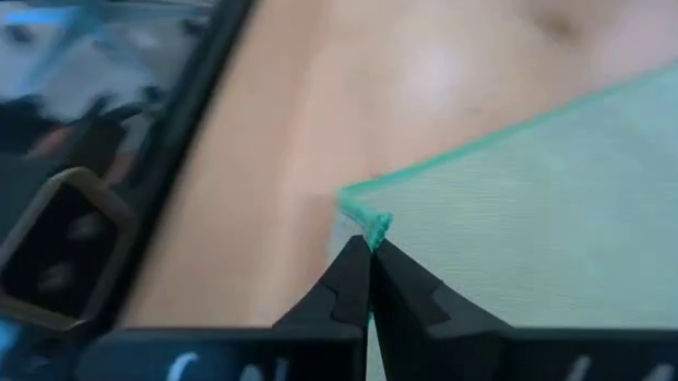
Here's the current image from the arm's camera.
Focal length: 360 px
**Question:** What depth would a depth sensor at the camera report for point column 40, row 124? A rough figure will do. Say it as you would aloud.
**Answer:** One hundred seventy-six millimetres.

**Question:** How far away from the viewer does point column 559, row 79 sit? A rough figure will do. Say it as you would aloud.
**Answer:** Two hundred twenty-three millimetres.

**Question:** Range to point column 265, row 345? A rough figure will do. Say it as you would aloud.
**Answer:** Thirty-four millimetres.

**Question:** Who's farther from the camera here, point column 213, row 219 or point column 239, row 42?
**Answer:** Point column 239, row 42.

